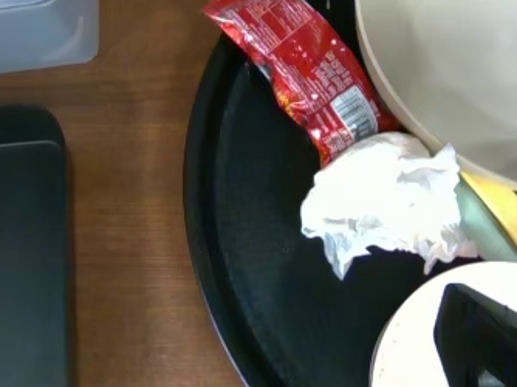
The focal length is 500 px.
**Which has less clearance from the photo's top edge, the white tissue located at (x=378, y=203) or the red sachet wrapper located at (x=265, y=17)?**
the red sachet wrapper

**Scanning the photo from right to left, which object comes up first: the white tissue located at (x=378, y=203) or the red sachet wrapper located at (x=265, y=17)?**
the white tissue

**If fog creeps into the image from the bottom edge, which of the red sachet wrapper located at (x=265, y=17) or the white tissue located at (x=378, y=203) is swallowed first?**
the white tissue

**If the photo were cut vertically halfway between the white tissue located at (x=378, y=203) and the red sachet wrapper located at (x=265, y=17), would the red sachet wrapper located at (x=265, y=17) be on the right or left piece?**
left

